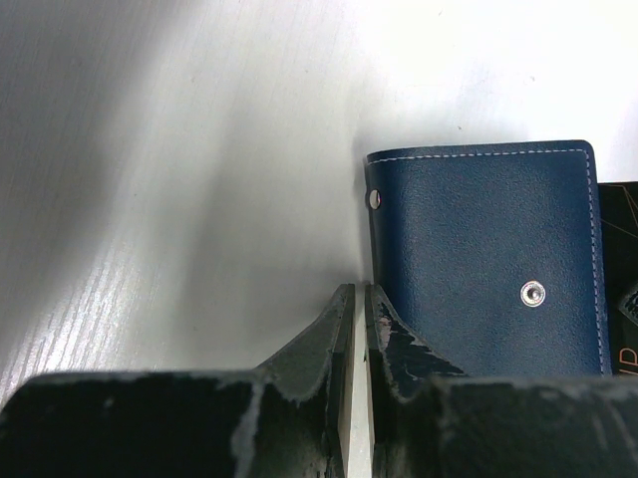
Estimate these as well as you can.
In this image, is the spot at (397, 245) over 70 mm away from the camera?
yep
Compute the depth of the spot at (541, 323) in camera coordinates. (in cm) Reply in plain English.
The distance between the lens and the spot at (541, 323) is 13.6 cm.
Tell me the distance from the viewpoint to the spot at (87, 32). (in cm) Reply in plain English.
The range from the camera to the spot at (87, 32) is 12.8 cm.
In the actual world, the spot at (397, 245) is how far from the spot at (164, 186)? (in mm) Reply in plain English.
The direct distance between the spot at (397, 245) and the spot at (164, 186) works out to 73 mm.
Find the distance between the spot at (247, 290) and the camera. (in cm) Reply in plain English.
The spot at (247, 290) appears at a camera distance of 14.2 cm.
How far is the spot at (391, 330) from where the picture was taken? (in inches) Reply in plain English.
The spot at (391, 330) has a depth from the camera of 3.9 in.
